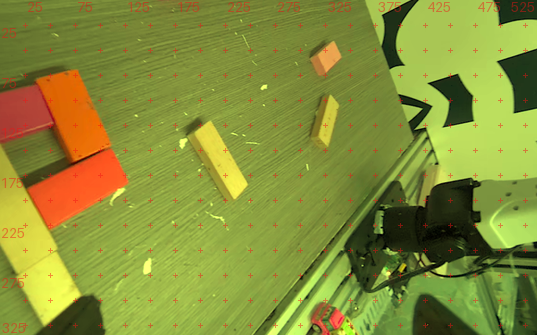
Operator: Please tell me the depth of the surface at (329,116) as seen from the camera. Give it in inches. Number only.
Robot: 18.3
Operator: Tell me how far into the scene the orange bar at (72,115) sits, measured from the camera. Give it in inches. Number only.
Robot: 8.9
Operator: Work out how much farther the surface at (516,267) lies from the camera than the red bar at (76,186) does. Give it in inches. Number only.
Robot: 20.0
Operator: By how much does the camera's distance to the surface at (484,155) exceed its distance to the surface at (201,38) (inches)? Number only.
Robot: 14.2
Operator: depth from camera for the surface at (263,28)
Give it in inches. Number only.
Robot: 16.1
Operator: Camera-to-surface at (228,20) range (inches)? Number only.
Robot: 14.5
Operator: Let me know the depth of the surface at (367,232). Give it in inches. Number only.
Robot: 19.5
